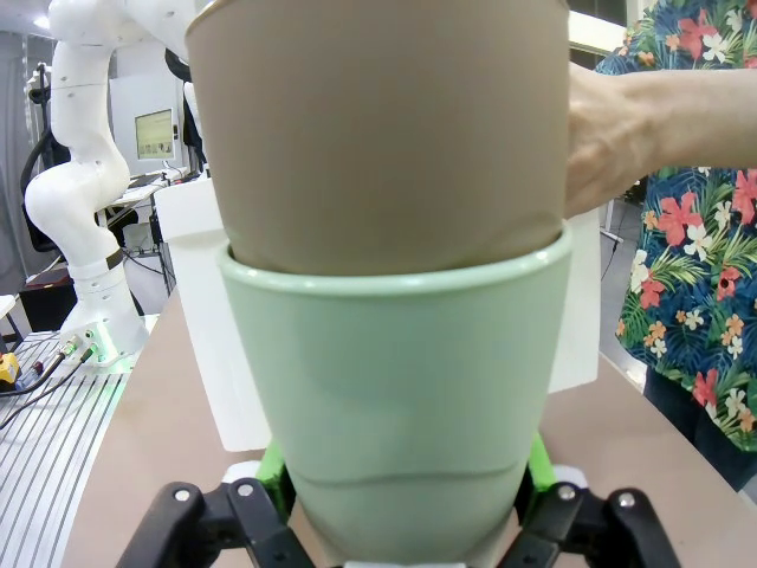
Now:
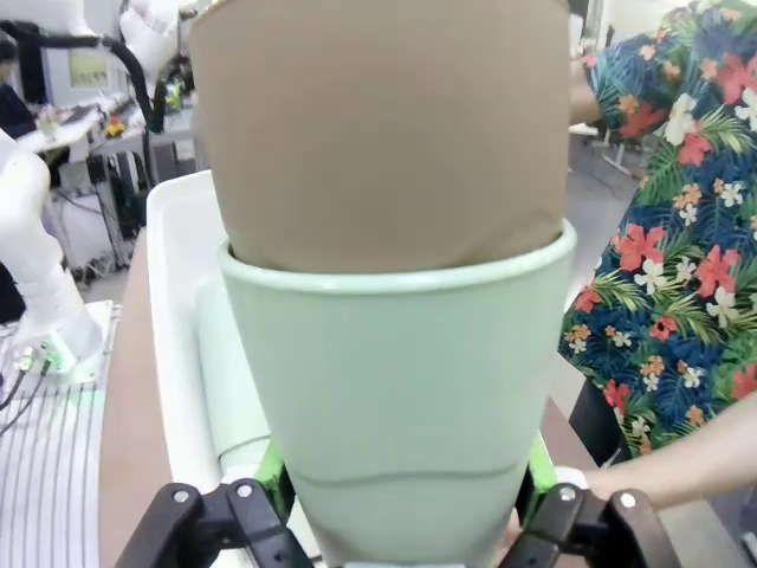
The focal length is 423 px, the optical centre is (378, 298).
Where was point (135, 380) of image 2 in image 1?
[171, 345]
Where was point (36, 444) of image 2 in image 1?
[61, 423]
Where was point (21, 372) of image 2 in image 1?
[61, 355]
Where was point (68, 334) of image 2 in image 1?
[113, 326]
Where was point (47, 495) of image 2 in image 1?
[60, 466]
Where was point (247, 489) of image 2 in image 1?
on the gripper
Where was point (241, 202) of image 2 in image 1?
on the gripper
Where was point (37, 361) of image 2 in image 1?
[79, 349]
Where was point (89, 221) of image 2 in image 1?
[149, 280]
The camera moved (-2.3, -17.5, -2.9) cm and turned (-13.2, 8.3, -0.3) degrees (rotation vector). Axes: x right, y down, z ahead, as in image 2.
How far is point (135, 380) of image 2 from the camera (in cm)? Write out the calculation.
Same point in image 1: (171, 345)
Lens distortion: too large to triangulate
Estimated depth ≈ 53.4 cm
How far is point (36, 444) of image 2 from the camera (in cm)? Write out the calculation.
Same point in image 1: (61, 423)
Lens distortion: too large to triangulate
Estimated depth ≈ 55.6 cm
